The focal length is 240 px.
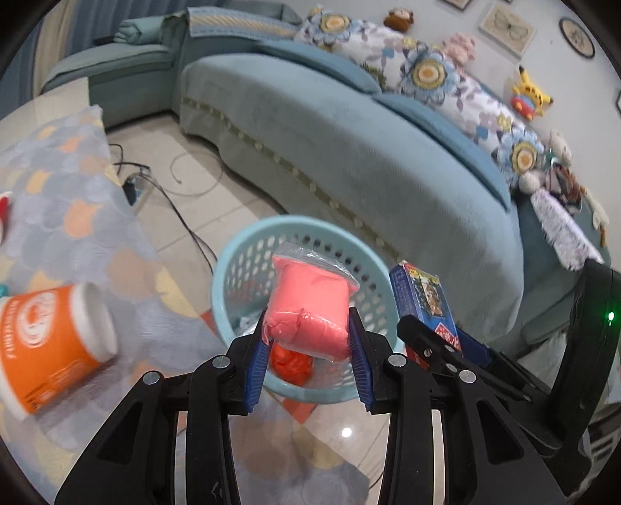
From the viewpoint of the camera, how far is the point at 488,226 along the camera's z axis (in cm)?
49.1

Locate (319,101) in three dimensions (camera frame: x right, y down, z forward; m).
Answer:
(0.021, -0.431, 0.564)

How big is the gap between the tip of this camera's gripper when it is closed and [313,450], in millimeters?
106

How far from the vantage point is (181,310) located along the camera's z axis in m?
0.16

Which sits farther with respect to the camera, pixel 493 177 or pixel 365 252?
pixel 493 177

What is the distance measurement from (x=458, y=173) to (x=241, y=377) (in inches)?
29.72

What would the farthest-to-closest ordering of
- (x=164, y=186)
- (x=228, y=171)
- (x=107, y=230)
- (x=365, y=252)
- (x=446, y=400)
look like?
(x=228, y=171)
(x=164, y=186)
(x=365, y=252)
(x=107, y=230)
(x=446, y=400)

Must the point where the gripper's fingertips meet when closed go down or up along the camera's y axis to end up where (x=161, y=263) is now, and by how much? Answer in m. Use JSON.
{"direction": "up", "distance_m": 0.029}

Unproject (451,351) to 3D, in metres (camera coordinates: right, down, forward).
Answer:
(0.077, 0.052, 0.108)

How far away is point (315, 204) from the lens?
2.274 ft

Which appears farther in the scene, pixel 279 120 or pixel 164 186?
pixel 164 186

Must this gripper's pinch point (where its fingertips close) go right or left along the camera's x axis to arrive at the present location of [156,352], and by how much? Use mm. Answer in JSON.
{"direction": "left", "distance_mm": 106}

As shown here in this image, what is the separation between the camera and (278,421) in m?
0.14

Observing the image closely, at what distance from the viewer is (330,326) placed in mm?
97

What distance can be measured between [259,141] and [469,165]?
72.2 centimetres

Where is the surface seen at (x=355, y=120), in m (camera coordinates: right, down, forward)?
(0.117, -0.361, 0.552)

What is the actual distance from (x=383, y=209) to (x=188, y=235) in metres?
0.56

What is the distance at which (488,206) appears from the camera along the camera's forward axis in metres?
0.56

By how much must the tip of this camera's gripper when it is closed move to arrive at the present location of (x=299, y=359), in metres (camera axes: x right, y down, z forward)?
(-0.021, 0.141, 0.257)

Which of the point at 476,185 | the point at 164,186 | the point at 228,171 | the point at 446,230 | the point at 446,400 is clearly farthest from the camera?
the point at 228,171

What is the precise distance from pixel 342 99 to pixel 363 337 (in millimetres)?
733

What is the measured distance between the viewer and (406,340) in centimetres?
14.5

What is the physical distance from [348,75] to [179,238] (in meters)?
0.87

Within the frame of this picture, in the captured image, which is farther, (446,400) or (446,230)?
(446,230)

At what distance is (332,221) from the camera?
2.263 feet

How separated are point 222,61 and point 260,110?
13.80 inches

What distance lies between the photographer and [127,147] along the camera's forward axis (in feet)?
2.47
